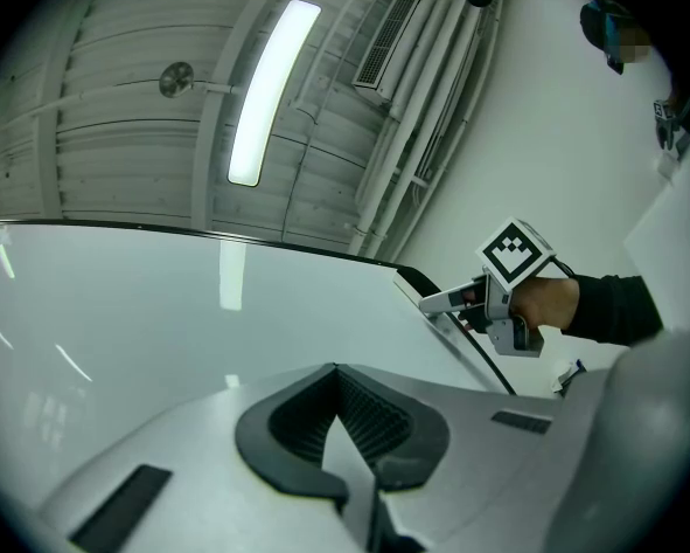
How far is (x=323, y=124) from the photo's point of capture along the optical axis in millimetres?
1050

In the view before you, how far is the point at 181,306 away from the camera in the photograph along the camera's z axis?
0.127 metres

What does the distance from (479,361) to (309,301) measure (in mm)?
293

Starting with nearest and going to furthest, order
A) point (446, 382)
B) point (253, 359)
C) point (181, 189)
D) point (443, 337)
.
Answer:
point (253, 359) → point (446, 382) → point (443, 337) → point (181, 189)

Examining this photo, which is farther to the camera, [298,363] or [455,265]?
[455,265]

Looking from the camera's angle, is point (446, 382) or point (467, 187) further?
point (467, 187)

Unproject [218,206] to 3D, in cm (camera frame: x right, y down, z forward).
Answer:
(-96.3, -55.1, 112.9)

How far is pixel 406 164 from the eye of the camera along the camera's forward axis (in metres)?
1.118

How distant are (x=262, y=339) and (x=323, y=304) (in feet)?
0.297

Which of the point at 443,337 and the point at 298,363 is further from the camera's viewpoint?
the point at 443,337

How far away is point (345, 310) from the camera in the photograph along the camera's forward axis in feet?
0.732

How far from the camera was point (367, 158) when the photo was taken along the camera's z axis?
131.0 cm

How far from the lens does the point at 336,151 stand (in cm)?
120.2

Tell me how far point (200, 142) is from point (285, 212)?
792 mm

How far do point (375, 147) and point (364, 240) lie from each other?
754 mm

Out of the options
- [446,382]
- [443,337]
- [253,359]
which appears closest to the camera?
[253,359]

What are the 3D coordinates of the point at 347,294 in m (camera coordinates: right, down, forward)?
(0.003, 0.026, 0.255)

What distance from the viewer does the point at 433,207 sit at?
4.330 feet

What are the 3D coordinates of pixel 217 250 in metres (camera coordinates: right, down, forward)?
(-0.180, -0.038, 0.216)

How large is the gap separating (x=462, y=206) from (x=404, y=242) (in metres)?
0.552

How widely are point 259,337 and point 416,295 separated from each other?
0.259 meters

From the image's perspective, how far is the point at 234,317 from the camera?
147 millimetres

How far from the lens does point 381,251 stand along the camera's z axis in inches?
68.52
